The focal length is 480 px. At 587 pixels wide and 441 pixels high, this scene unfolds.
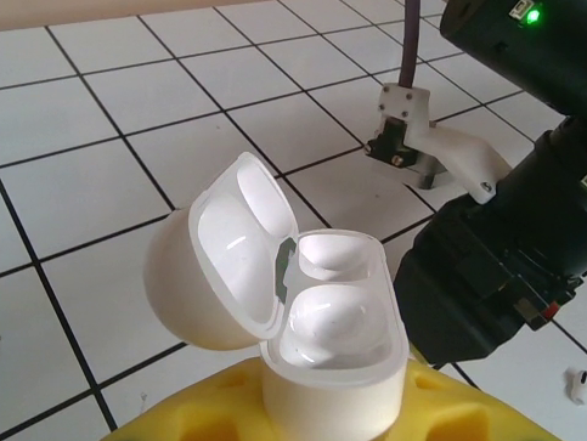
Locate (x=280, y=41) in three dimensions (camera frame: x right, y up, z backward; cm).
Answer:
(-1.6, 21.7, -58.1)

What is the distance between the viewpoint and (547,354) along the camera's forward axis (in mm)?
340

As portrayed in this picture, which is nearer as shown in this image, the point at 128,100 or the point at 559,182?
the point at 559,182

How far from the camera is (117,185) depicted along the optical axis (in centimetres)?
37.8

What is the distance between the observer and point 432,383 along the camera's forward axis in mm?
79

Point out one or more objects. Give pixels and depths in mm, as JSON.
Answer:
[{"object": "white charging case", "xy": [327, 341], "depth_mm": 73}]

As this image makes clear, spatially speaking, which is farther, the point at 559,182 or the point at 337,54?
the point at 337,54

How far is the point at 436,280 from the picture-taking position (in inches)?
9.13

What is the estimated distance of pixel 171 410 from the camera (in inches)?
2.82

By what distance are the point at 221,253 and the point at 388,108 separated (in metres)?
0.19

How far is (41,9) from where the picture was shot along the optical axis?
1.658 ft

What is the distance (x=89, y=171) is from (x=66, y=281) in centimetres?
10.4

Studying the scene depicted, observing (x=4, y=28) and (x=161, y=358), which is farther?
(x=4, y=28)

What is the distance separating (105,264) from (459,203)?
0.769 ft

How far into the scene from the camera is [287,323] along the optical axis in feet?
0.24

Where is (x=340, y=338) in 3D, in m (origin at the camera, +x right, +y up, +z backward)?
(0.007, -0.018, -0.074)

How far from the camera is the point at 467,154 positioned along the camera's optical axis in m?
0.23

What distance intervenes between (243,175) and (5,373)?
0.810ft
